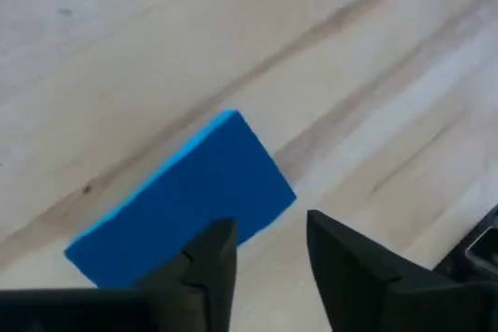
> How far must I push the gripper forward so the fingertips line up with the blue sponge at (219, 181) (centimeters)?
About 3.3 cm.
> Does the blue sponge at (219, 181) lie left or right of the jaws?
Left.
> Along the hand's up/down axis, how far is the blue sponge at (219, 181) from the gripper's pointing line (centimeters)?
Up 0.2 cm.
